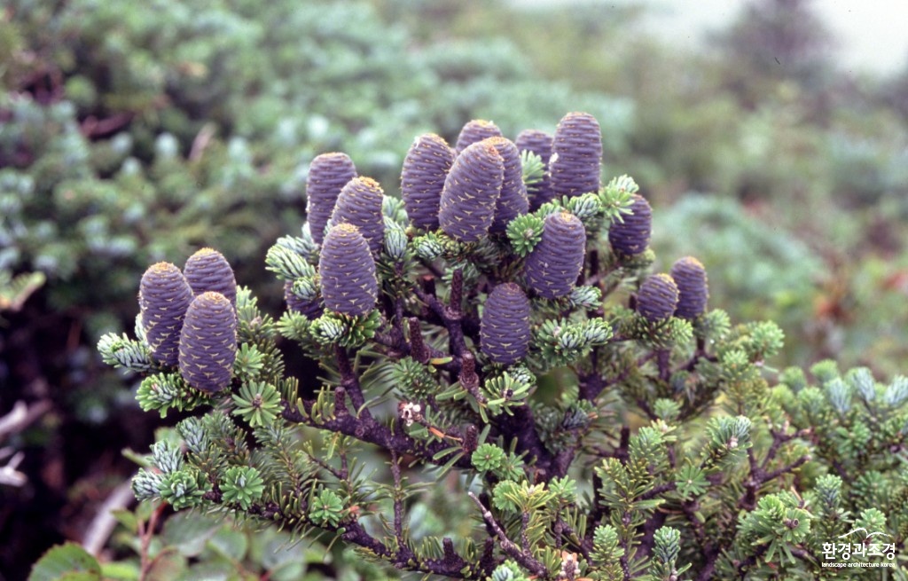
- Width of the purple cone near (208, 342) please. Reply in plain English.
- roughly 3.1 cm
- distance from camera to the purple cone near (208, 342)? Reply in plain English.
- Close to 57.2 cm.
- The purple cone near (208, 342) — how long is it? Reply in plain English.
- About 5.4 cm, I think.
